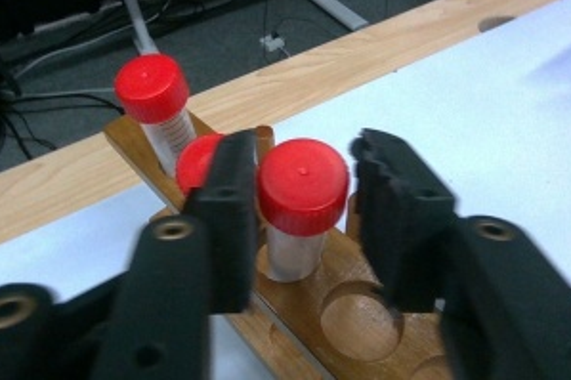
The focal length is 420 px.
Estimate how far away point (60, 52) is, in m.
1.701
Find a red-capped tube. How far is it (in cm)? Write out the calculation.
Position in the image: (300, 209)
Edge pixels: (260, 210), (344, 210)
Apparent size = 344 - 260 = 84 px
Actual size ~ 1.7 cm
Depth = focal length * actual size / apparent size = 420 * 1.7 / 84 = 8.5 cm
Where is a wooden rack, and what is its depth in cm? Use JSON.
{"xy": [342, 314], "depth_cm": 10.4}
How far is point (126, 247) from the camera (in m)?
0.251
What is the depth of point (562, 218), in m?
0.227
